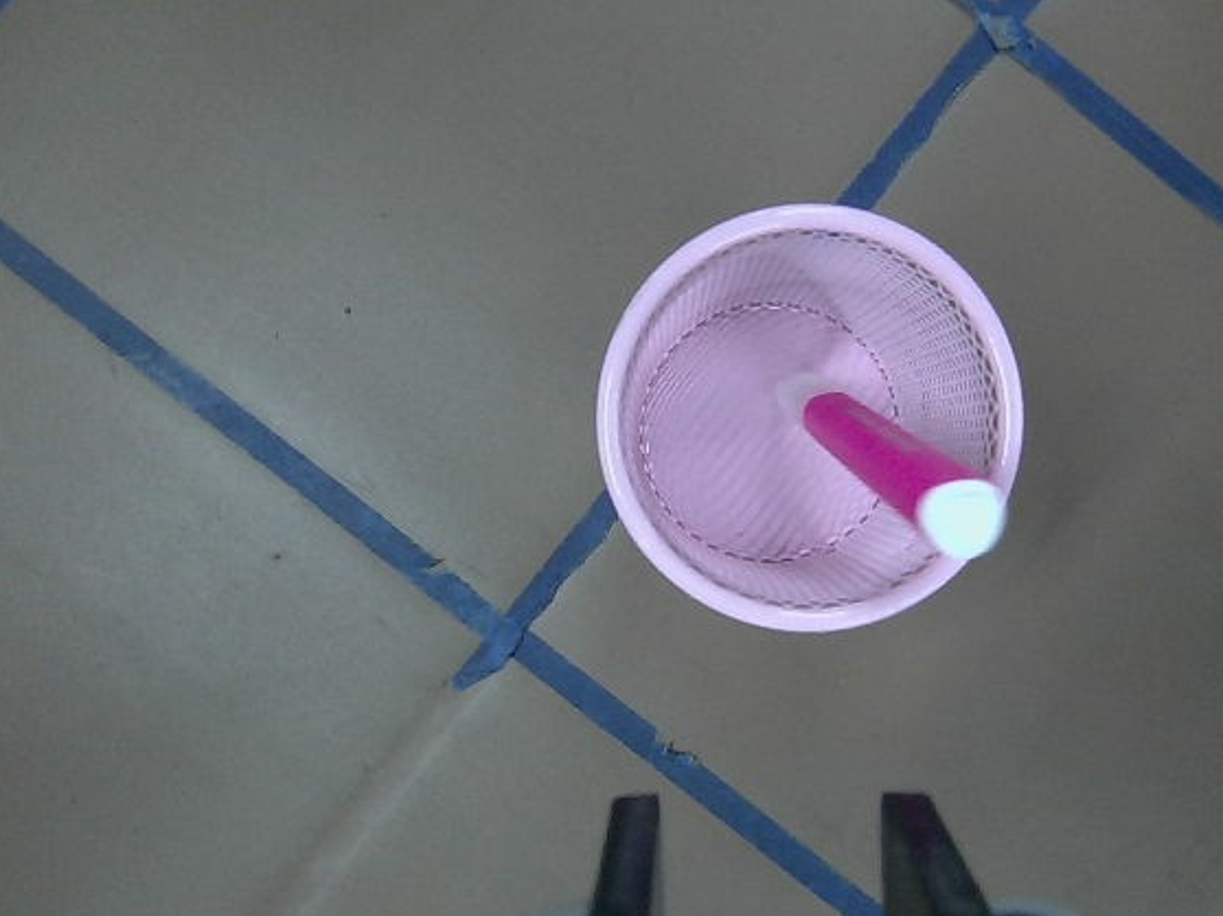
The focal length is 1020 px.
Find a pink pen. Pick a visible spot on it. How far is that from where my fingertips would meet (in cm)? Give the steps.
Where the fingertips would meet: pixel (769, 855), depth ≈ 16.0 cm
Pink pen: pixel (956, 505), depth ≈ 18.6 cm
Ahead = object depth - fingertip depth = 18.6 - 16.0 = 2.6 cm
Right of the fingertips ≈ 3.6 cm
Down from the fingertips ≈ -5.5 cm
Distance = √(ahead² + right² + down²) = √(2.6² + 3.6² + (-5.5)²) = 7.1 cm
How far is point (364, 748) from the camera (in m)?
0.314
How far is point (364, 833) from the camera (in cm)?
31.4
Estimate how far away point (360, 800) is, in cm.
31.4
